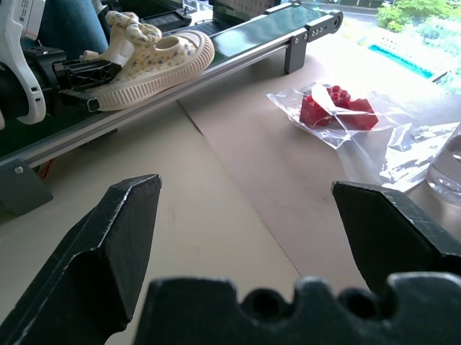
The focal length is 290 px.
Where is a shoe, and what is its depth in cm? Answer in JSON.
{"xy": [162, 65], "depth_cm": 33.8}
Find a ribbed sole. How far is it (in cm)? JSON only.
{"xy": [119, 96], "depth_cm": 30.8}
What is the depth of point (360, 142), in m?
0.328
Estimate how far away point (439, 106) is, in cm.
37.4
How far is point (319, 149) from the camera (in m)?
0.333
